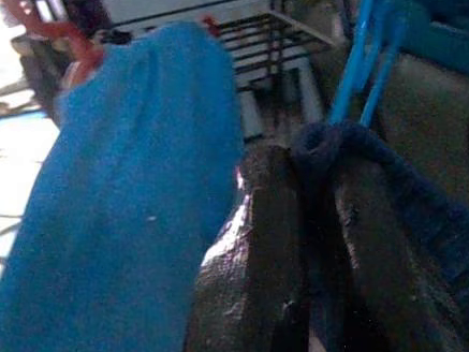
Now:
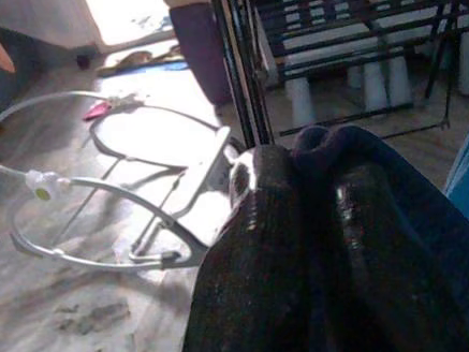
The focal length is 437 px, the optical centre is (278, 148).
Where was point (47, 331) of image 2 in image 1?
out of view
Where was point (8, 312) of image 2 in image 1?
out of view
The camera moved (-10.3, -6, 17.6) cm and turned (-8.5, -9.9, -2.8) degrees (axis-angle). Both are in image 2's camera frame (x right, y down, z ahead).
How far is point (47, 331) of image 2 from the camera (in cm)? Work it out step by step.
Match in image 1: out of view, so can't triangulate
Depth ~ 96.5 cm
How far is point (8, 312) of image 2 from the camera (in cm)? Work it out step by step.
Match in image 1: out of view, so can't triangulate
Depth ~ 102.4 cm
